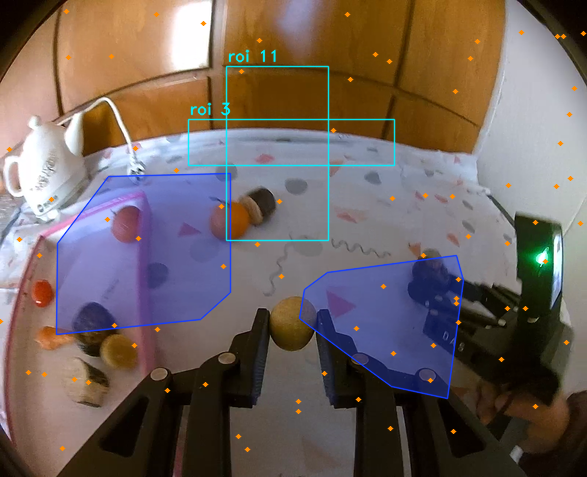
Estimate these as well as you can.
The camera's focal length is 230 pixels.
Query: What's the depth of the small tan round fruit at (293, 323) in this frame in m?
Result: Around 0.105 m.
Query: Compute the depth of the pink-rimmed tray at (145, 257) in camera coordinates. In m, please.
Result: Around 0.175 m.
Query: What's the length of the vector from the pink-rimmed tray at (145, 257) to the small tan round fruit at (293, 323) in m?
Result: Around 0.155 m.
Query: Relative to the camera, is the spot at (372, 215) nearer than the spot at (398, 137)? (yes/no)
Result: Yes.
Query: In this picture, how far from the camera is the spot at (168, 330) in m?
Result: Around 0.146 m.
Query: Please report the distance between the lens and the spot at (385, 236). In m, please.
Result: Around 0.254 m.
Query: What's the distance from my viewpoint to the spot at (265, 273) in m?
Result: Around 0.197 m.
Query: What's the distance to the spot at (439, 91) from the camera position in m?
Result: Around 0.359 m.
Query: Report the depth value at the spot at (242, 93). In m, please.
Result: Around 0.342 m.
